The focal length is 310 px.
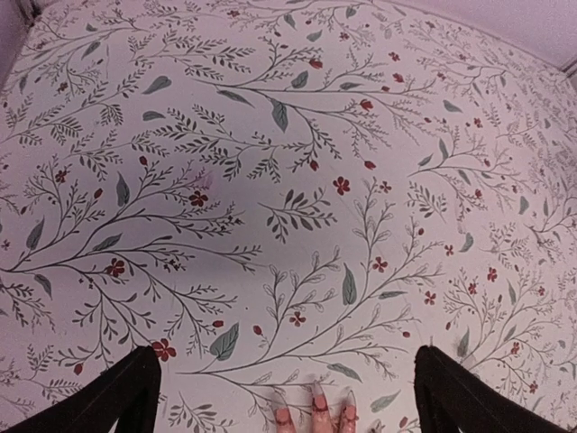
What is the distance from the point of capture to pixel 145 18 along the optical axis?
304 mm

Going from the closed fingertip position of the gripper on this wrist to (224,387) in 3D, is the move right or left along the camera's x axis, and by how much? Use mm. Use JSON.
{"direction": "left", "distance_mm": 47}

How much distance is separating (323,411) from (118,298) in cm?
18.3

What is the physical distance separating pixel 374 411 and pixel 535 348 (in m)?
0.230

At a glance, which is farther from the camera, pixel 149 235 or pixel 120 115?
pixel 120 115

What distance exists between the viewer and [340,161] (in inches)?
11.17

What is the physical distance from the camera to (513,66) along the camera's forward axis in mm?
423

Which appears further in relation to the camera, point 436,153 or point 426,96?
point 426,96

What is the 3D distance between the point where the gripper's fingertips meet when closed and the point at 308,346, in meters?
0.148

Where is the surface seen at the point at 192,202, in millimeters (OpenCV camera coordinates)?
(-78, -8, 248)

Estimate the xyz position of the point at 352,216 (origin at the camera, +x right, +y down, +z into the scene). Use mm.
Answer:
(60, 3, 270)

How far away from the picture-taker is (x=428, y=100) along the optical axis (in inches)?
13.17

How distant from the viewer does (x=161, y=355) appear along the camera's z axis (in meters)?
0.207

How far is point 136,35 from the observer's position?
29.3 centimetres

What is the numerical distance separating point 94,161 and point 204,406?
231mm

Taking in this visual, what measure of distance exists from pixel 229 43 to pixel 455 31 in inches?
15.34

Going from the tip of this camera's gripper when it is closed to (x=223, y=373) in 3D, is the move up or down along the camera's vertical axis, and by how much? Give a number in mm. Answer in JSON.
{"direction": "down", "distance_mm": 72}

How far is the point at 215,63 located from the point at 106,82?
119mm

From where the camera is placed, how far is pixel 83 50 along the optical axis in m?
0.277

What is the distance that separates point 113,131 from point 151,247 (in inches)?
4.79

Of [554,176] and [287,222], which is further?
[554,176]

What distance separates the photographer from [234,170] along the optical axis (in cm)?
26.3

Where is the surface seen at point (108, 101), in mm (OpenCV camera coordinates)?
(-179, -112, 262)

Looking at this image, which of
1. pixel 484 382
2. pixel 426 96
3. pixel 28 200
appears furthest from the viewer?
pixel 426 96

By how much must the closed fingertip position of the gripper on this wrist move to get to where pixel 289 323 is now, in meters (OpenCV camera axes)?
(0.003, 0.036, 0.139)

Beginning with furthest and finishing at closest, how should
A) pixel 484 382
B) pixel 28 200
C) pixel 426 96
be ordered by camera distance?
1. pixel 426 96
2. pixel 484 382
3. pixel 28 200

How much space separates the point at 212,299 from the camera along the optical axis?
22.8 cm
